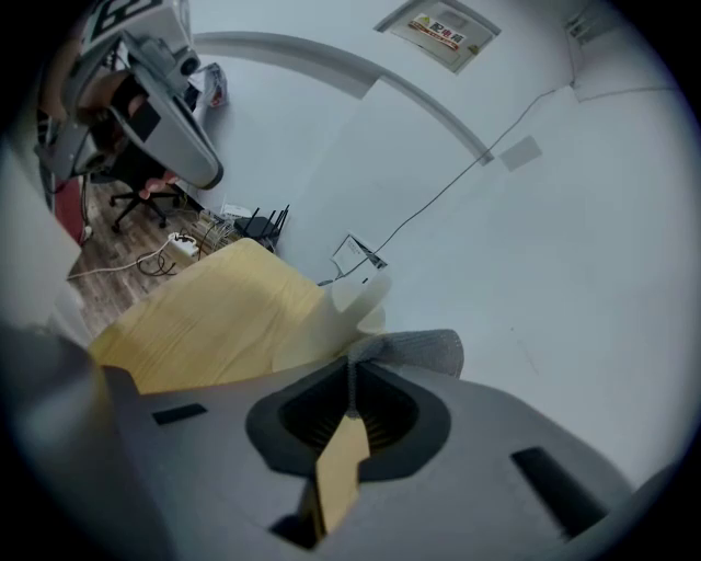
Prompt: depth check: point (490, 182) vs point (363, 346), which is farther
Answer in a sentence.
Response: In this photo, of point (490, 182) and point (363, 346), the more distant one is point (490, 182).

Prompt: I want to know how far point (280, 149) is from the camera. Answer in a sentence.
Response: Point (280, 149) lies at roughly 78 cm from the camera.

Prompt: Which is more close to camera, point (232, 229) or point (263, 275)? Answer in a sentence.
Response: Of the two, point (232, 229) and point (263, 275), the one nearest the camera is point (263, 275).

